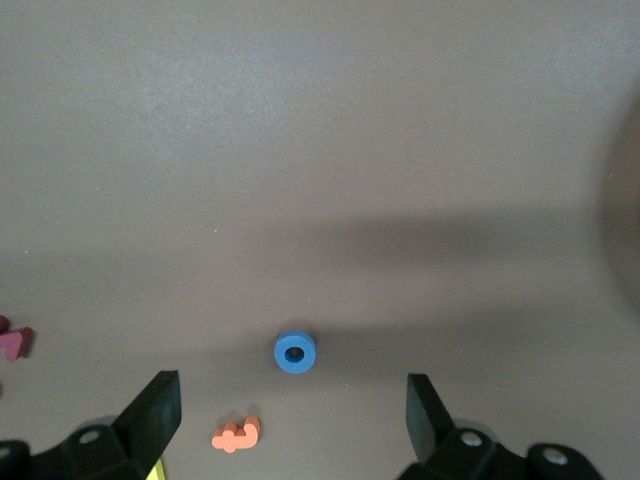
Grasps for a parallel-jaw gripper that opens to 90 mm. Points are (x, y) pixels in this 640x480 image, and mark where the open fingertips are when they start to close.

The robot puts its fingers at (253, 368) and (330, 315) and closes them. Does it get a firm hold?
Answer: Yes

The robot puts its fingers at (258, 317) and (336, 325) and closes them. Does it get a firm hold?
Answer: No

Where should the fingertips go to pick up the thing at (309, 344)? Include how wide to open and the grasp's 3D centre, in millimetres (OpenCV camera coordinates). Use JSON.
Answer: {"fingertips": [[258, 342], [332, 358]], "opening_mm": 47, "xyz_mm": [-17, 67, 239]}

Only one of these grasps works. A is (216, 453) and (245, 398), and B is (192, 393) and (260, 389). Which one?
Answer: A

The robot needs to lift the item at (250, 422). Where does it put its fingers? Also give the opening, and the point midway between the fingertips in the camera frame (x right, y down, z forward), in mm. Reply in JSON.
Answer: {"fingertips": [[230, 406], [247, 456]], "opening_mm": 38, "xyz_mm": [-54, 124, 251]}

